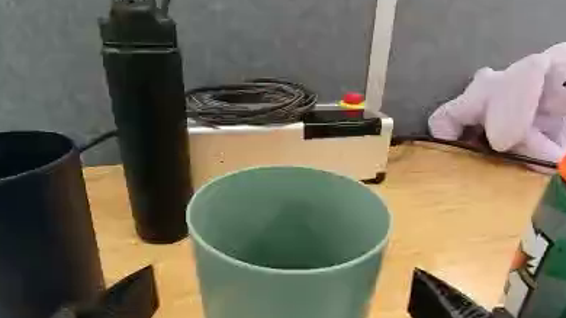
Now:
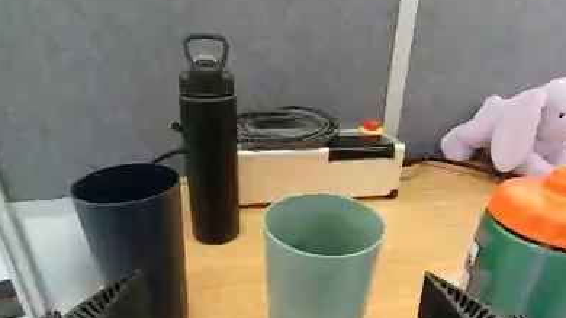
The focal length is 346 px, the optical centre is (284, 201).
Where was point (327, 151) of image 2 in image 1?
[301, 127]
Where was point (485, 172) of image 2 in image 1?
[479, 152]
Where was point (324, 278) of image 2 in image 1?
[290, 307]
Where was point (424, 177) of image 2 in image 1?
[412, 159]
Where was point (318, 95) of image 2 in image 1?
[291, 66]
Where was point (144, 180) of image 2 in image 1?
[32, 156]
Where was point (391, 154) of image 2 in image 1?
[377, 131]
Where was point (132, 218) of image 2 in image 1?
out of view
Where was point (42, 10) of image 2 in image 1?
out of view
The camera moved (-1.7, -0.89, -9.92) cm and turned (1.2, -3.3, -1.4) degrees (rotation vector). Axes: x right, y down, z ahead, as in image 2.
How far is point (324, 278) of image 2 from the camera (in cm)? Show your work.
Same point in image 1: (290, 307)
Lens distortion: small
Corrected for the turn = (290, 307) rotated by (-1.2, 3.3, 1.4) degrees = (307, 316)
Parallax in y = 316 − 278 = 38 px
Pixels from centre = 316 − 201 = 115 px
Depth = (focal length × move down − pixels from centre × move ahead) / parallax = (346 × (-0.89) − 115 × (-9.92)) / 38 = (-307.94 − (-1140.8)) / 38 = 832.86 / 38 = 21.9 cm
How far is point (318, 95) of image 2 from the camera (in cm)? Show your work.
Same point in image 1: (291, 66)
Lens distortion: small
Corrected for the turn = (291, 66) rotated by (-1.2, 3.3, 1.4) degrees = (314, 74)
Parallax in y = 74 − 95 = -21 px
Pixels from centre = 74 − 201 = -127 px
Depth = (focal length × move down − pixels from centre × move ahead) / parallax = (346 × (-0.89) − (-127) × (-9.92)) / (-21) = (-307.94 − 1259.84) / (-21) = -1567.78 / (-21) = 74.7 cm
